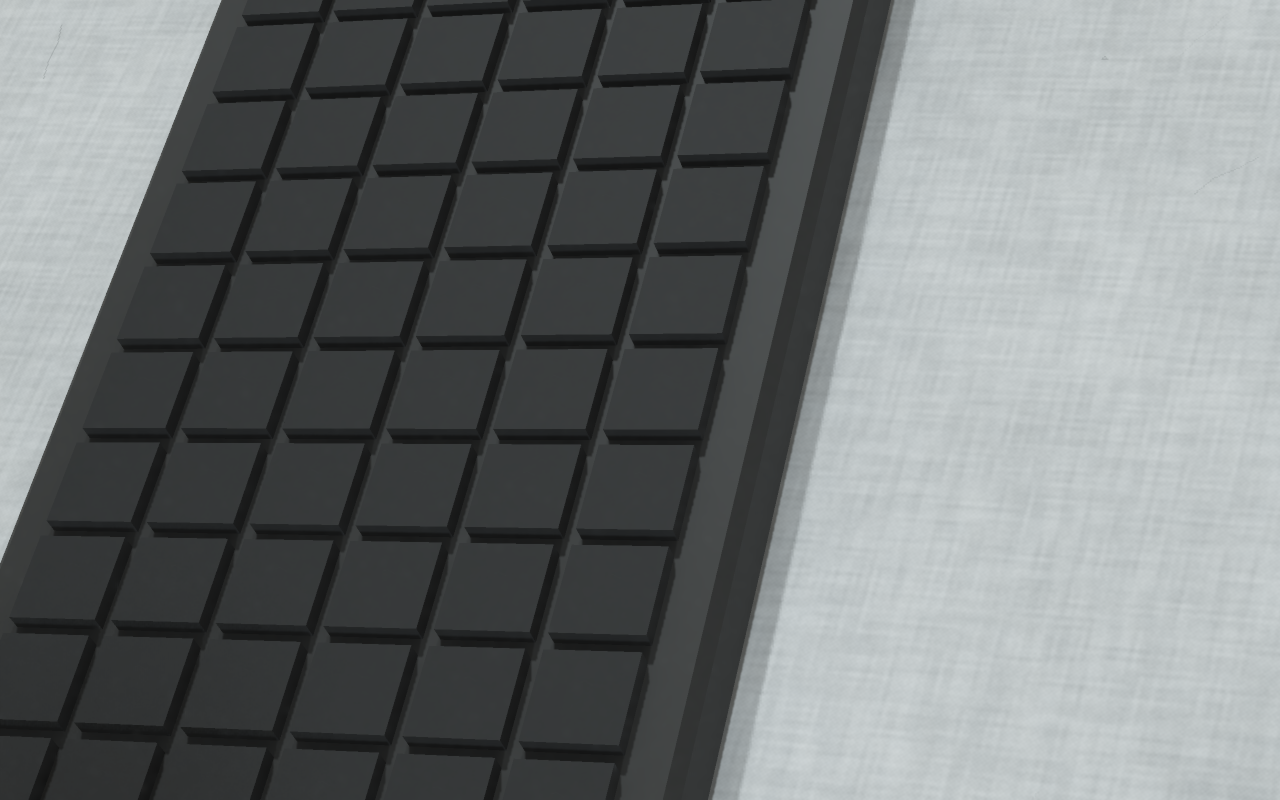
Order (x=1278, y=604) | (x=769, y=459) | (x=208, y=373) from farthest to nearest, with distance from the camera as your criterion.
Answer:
1. (x=208, y=373)
2. (x=769, y=459)
3. (x=1278, y=604)

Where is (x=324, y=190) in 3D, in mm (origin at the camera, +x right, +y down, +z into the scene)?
(-55, -37, 540)

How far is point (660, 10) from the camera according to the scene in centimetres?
54.3

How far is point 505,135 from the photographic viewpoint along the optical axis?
1.756ft

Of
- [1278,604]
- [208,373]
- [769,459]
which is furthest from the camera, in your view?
[208,373]

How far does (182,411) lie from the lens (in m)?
0.52

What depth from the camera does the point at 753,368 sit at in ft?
1.61

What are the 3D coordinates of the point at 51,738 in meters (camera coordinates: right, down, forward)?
(-0.093, 0.054, 0.488)

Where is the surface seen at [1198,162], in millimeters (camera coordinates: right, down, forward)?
(92, -39, 508)

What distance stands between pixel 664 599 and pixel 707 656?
0.01 m

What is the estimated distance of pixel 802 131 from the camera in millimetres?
519

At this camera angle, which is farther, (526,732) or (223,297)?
(223,297)

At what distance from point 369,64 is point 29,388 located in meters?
0.09

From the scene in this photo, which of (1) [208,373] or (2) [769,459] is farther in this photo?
(1) [208,373]

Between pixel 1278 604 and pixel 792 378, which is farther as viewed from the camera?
pixel 792 378

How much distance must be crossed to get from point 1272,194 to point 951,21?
7.3 centimetres

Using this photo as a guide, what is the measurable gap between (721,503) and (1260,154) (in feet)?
0.36

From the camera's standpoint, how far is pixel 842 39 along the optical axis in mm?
529

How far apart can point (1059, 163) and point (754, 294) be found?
59 millimetres

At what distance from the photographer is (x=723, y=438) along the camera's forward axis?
0.48 metres

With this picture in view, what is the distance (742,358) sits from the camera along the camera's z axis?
493 mm

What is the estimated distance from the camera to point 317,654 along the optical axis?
0.48 m

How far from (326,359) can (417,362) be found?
0.02m
